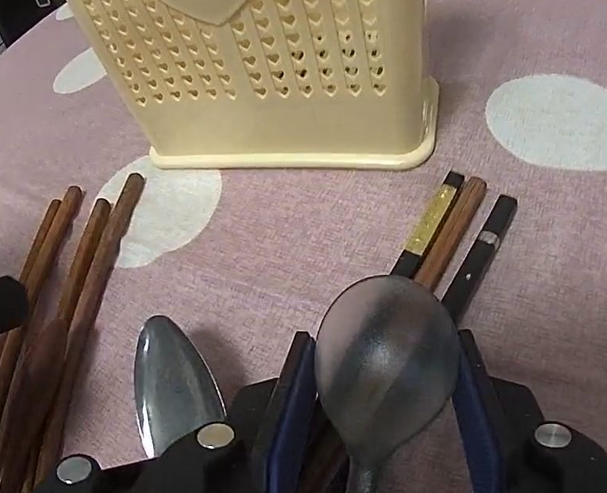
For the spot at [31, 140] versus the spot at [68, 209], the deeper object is the spot at [31, 140].
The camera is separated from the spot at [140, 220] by 8.0 inches.
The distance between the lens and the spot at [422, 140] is 7.1 inches.
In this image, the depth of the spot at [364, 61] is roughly 5.9 inches.
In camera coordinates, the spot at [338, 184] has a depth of 7.4 inches.
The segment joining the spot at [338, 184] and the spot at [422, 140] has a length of 1.5 inches.
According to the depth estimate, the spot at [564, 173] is 6.5 inches from the camera.
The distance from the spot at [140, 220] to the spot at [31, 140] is 5.7 inches.
